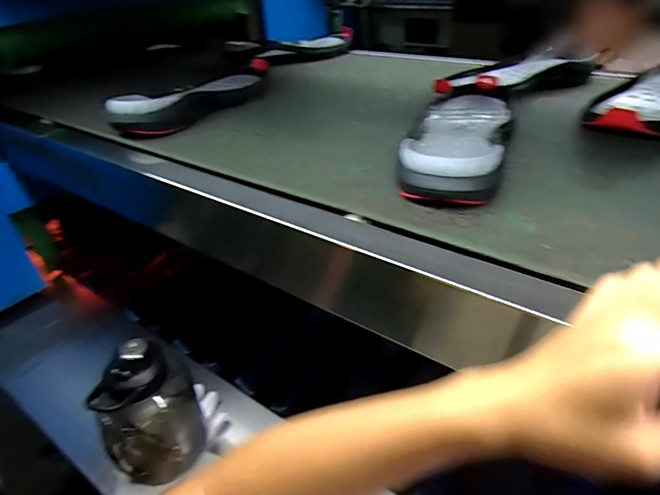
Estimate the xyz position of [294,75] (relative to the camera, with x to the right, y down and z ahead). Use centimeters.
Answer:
(-6.8, -32.6, 78.3)

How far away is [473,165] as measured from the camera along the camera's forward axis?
39.0cm

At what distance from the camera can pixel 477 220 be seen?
1.333ft

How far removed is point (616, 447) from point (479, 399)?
0.201 feet

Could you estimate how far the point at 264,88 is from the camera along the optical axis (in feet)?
2.408

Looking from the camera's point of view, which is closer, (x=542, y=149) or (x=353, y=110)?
(x=542, y=149)

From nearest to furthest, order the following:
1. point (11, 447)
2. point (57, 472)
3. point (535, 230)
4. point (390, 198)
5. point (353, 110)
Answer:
1. point (535, 230)
2. point (390, 198)
3. point (353, 110)
4. point (11, 447)
5. point (57, 472)

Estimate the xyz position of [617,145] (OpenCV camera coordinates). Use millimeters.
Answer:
(397, -141, 566)

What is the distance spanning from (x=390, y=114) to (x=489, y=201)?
0.362m

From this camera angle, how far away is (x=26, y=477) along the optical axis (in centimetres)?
106.6

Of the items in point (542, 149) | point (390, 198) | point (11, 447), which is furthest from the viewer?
point (11, 447)

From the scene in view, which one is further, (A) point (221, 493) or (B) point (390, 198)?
(B) point (390, 198)

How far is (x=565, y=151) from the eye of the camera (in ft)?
1.843

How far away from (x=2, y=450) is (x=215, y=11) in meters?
1.187

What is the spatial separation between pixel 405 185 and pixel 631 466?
0.971 ft

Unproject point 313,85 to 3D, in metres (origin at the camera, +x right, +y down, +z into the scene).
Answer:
(-0.030, -0.300, 0.765)

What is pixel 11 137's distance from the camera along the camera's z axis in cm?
62.1

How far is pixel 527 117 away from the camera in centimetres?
60.9

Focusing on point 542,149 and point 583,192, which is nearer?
point 583,192

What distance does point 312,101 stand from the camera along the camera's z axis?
2.430ft

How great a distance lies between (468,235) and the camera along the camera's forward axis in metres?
0.387

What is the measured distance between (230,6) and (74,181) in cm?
63.5
